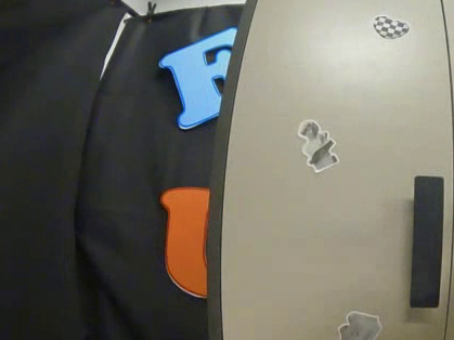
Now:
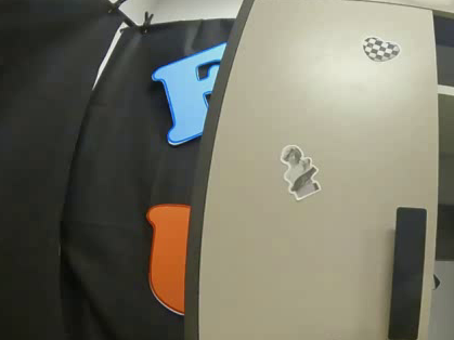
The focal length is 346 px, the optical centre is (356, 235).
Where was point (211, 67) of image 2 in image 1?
[219, 52]
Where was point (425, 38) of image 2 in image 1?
[433, 16]
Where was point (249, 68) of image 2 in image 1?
[262, 49]
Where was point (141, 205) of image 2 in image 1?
[154, 190]
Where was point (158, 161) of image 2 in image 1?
[170, 147]
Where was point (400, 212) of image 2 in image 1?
[417, 181]
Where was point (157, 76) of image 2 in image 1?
[164, 63]
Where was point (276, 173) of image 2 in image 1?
[295, 147]
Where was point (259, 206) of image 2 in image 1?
[279, 180]
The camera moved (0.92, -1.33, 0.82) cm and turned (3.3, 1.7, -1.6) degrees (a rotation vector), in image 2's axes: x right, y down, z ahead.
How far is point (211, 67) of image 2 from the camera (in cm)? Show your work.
Match in image 1: (219, 52)
Lens distortion: too large to triangulate
Depth by eye ≈ 74.7 cm
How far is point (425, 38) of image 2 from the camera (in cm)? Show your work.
Match in image 1: (433, 16)
Lens distortion: too large to triangulate
Depth by eye ≈ 36.3 cm
